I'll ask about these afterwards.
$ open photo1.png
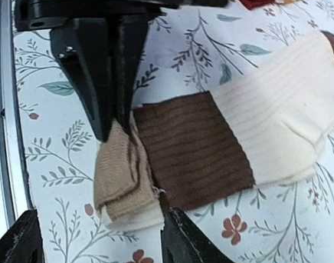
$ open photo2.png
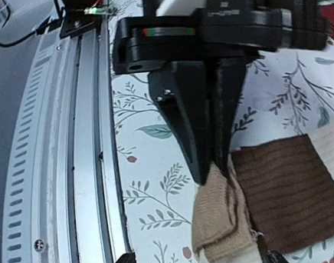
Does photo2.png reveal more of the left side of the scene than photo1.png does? Yes.
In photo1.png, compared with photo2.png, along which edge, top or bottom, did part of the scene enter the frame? Bottom.
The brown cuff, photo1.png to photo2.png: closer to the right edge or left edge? Right edge.
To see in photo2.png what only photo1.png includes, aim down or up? Down.
